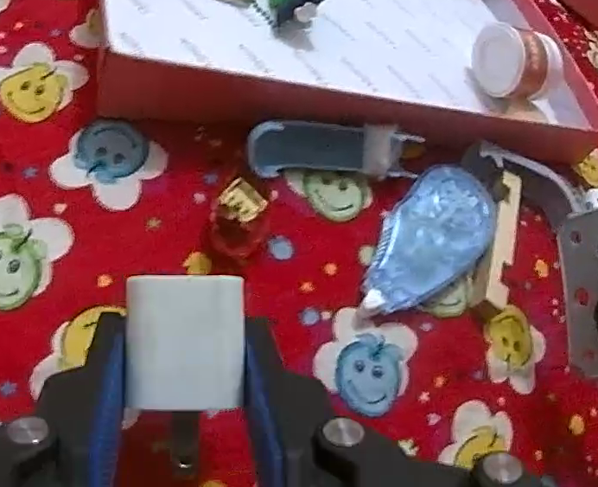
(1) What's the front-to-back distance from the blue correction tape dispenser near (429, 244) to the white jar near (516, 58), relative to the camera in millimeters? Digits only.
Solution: 53
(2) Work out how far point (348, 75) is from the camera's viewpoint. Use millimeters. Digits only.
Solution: 245
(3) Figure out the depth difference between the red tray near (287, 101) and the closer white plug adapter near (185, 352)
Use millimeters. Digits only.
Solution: 84
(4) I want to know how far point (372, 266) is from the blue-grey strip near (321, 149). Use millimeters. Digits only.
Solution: 49
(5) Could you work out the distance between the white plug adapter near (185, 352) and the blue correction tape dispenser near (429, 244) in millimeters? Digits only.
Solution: 124
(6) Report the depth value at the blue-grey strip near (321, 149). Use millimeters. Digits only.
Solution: 204
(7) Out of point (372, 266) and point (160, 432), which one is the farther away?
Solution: point (372, 266)
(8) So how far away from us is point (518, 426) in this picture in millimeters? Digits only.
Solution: 189
